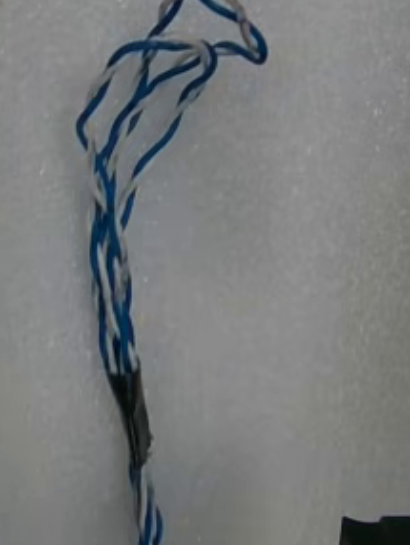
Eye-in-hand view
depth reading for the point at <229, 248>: 0.129 m.
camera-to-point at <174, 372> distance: 0.136 m.
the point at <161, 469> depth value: 0.144 m.
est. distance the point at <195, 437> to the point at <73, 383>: 0.026 m.
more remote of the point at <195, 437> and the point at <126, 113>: The point at <195, 437>.
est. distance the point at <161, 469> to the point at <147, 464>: 0.003 m.
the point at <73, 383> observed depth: 0.132 m.
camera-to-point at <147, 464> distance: 0.142 m.
